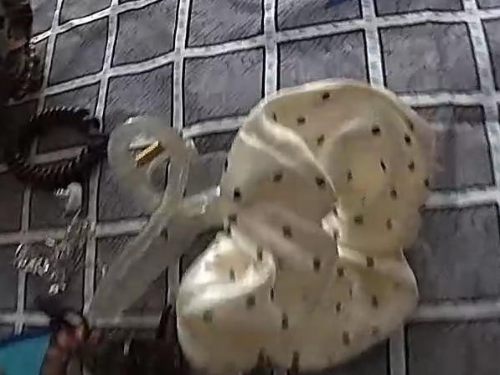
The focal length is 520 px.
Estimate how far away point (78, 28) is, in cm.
23.9
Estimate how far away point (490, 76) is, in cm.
18.0
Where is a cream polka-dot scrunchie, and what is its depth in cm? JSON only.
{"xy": [304, 278], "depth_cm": 13.5}
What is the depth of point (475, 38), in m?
0.18
